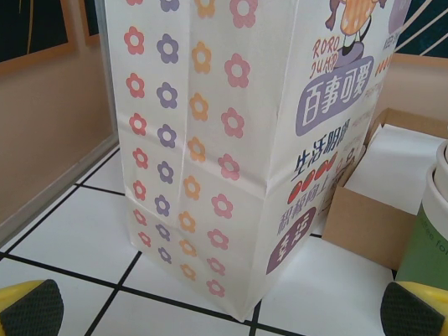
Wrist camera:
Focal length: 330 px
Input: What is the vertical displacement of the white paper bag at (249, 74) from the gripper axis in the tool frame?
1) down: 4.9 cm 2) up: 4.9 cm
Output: 2
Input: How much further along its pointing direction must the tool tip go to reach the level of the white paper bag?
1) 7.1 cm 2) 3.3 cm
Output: 1
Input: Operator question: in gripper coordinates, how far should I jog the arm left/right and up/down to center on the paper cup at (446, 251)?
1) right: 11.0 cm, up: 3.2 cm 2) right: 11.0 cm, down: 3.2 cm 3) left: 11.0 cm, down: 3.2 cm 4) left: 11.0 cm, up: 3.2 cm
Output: 2
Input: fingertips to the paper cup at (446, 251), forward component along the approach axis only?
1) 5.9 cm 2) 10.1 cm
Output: 1
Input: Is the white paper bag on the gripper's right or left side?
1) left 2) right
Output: 2
